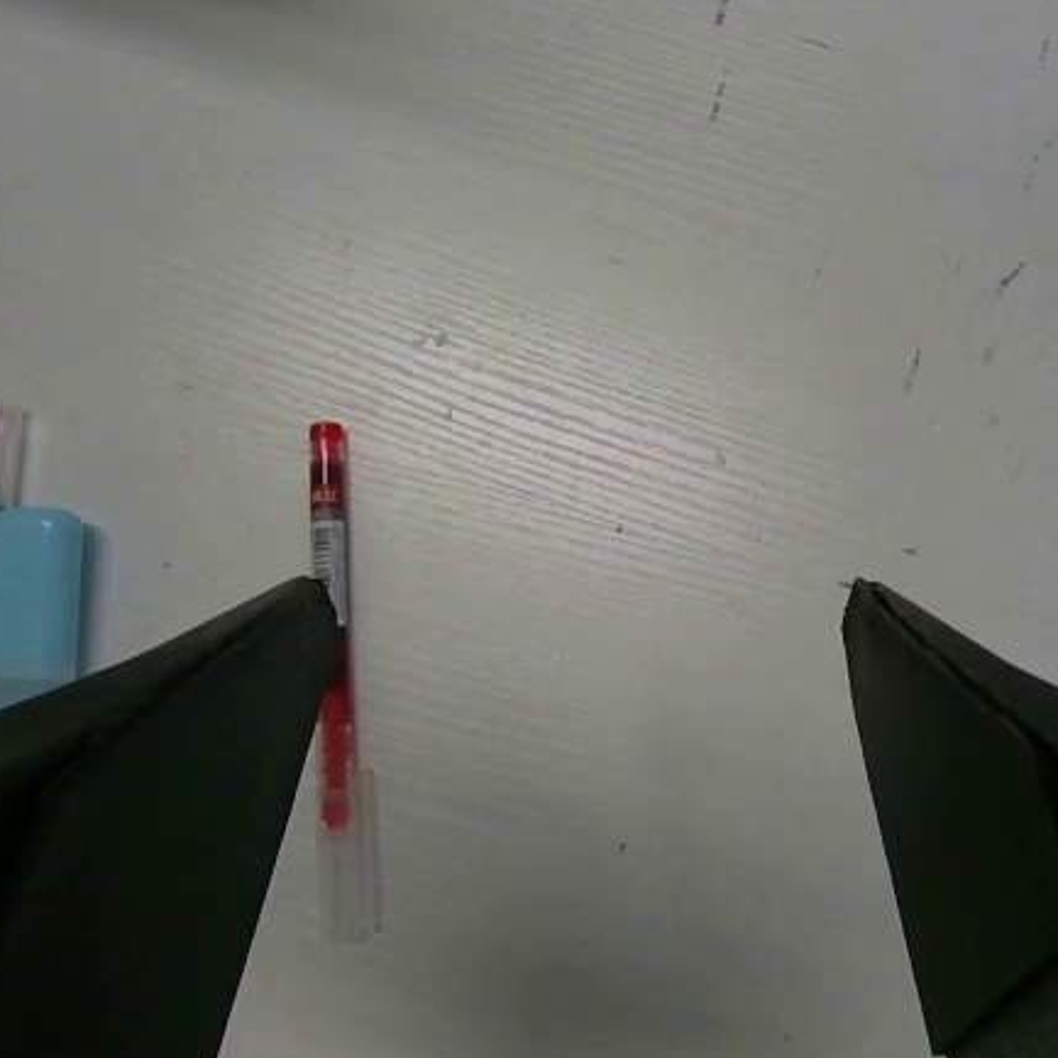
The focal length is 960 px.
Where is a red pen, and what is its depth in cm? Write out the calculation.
Position in the image: (348, 888)
Endpoints: (335, 423), (349, 938)
Size in pixels = sqrt((349 - 335)^2 + (938 - 423)^2) = 515 px
Actual size ≈ 14.3 cm
Distance = focal length * actual size / size in pixels = 960 * 14.3 / 515 = 26.7 cm
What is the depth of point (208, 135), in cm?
29.0
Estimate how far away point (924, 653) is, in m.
0.12
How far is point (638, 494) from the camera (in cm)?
28.1
